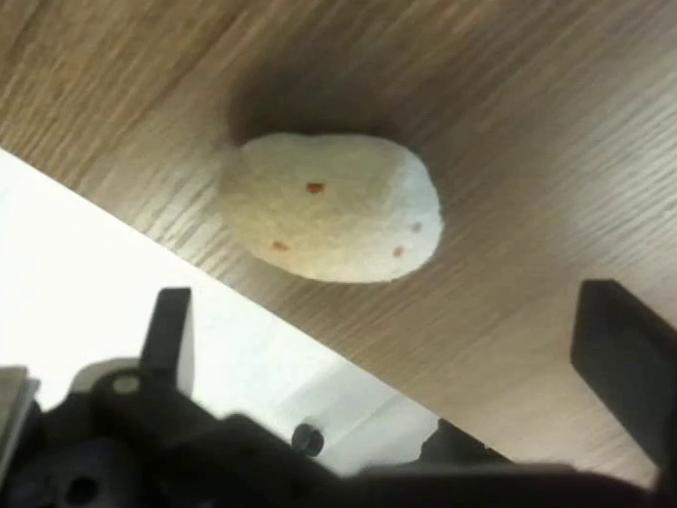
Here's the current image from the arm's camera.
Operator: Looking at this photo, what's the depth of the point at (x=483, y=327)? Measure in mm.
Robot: About 242mm.
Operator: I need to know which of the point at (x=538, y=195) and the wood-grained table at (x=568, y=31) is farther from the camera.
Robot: The point at (x=538, y=195) is the more distant one.
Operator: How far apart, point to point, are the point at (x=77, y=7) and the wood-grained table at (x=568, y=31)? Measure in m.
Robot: roughly 0.120m
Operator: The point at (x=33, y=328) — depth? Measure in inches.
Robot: Roughly 48.2in.
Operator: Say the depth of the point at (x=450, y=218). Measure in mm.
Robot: Depth: 213mm.
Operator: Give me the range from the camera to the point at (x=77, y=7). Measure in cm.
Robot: I'd estimate 16.7cm.
